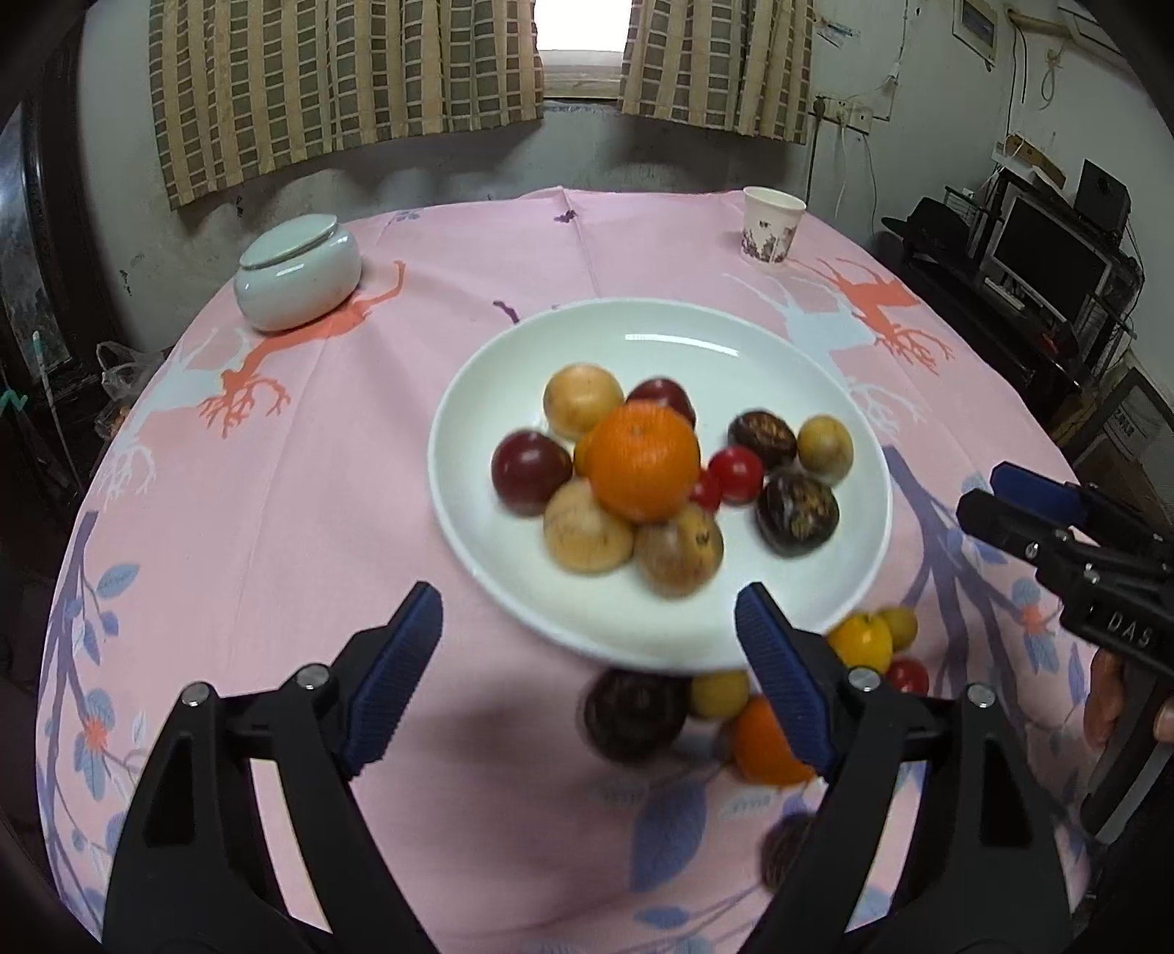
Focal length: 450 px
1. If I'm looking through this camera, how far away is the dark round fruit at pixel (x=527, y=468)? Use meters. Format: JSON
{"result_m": 0.204}
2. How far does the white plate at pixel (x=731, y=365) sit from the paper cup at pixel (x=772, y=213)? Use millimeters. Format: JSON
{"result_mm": 234}
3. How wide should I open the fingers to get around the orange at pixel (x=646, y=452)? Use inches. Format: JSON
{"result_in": 1.7}
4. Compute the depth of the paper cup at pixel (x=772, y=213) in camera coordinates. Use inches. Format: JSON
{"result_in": 15.5}
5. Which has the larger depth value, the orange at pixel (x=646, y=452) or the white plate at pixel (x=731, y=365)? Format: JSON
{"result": "white plate"}
